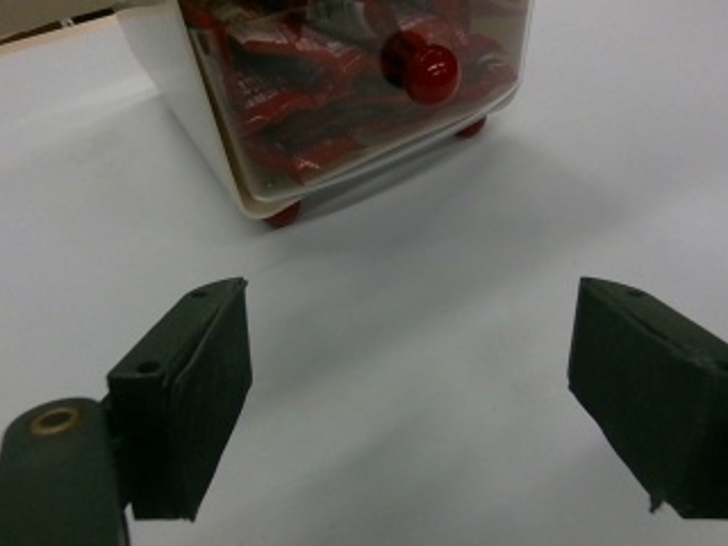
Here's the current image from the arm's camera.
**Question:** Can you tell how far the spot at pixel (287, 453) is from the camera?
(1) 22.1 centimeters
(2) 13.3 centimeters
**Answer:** 2

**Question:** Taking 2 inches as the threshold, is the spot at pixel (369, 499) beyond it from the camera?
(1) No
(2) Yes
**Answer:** 2

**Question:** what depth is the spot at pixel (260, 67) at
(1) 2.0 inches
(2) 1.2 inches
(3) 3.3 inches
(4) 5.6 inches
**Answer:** 4

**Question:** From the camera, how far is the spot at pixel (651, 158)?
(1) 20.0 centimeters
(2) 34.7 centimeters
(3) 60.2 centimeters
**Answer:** 1

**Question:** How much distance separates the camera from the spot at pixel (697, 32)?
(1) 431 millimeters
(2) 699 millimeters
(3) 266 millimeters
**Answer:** 3

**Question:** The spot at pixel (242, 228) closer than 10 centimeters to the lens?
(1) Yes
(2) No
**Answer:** 2

